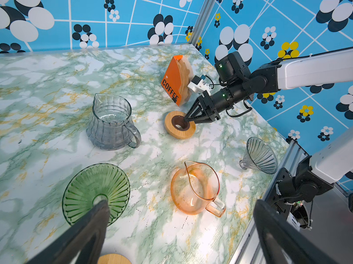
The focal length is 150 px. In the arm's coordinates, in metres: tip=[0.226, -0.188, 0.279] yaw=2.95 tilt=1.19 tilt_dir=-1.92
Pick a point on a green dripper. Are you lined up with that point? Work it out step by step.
Green dripper: at (96, 189)
Going straight down, the gripper lands at: (128, 239)
Offset right in the image ≈ -0.077 m
Offset up in the image ≈ 0.071 m
Image right, in the arm's axes = (cos(yaw), sin(yaw)) = (cos(2.95), sin(2.95)) = (-0.982, 0.190)
Image up, in the arm's axes = (-sin(yaw), cos(yaw)) = (-0.190, -0.982)
Move = offset right × image right + offset up × image up = -0.077 × (-0.982, 0.190) + 0.071 × (-0.190, -0.982) = (0.062, -0.084) m
Target = tip + move = (0.226, -0.188) + (0.062, -0.084) = (0.288, -0.272) m
Distance to move = √(0.062² + (-0.084)²) = 0.104 m
Lined up (within 0.02 m)? 0.104 ≥ 0.02, so no
